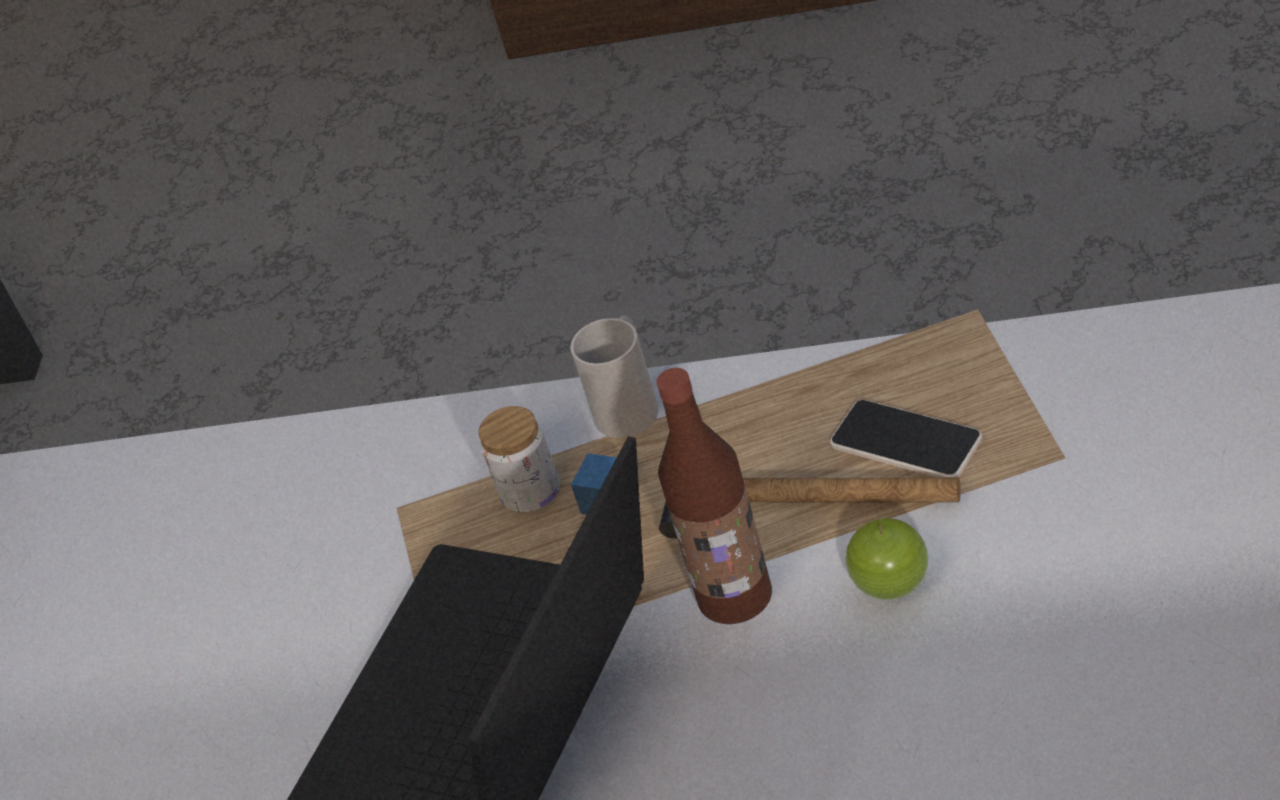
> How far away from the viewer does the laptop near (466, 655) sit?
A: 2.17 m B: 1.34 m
A
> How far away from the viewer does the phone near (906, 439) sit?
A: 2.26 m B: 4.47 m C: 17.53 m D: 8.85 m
A
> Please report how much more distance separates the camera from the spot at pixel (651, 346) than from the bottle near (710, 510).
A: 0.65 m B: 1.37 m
B
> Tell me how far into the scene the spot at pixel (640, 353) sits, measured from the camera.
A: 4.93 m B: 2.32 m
B
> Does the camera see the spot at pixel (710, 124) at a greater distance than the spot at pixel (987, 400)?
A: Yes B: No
A
